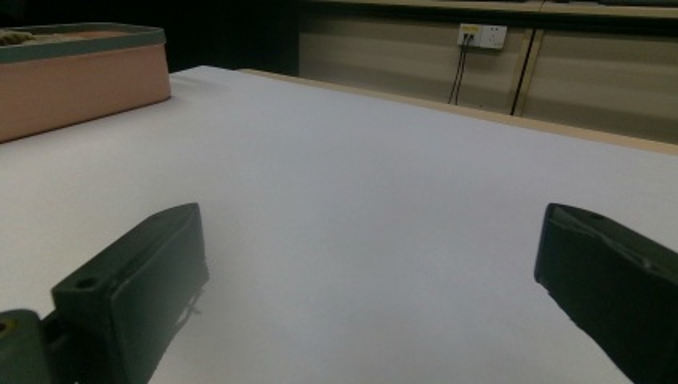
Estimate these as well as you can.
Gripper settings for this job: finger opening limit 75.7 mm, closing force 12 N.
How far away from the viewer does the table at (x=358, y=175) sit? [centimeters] 30.4 cm
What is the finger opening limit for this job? 75.7 mm
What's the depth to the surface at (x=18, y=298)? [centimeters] 18.3 cm
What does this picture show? A robot gripper's two dark fingers reach over a mostly empty white surface, with a pinkish box at the left and power sockets on a panel behind.
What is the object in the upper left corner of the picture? A pinkish box with a grey-green rim
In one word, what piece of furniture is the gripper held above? Table
